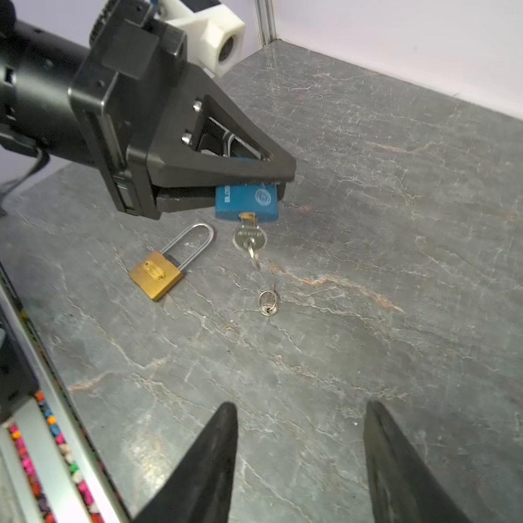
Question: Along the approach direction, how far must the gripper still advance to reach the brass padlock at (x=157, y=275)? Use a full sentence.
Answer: The axial distance from the jaws to the brass padlock at (x=157, y=275) is 25.3cm.

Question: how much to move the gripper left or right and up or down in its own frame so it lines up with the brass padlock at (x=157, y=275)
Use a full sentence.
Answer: The alignment correction needed for the brass padlock at (x=157, y=275) in the tool frame is 17.3cm to the left and 10.1cm down.

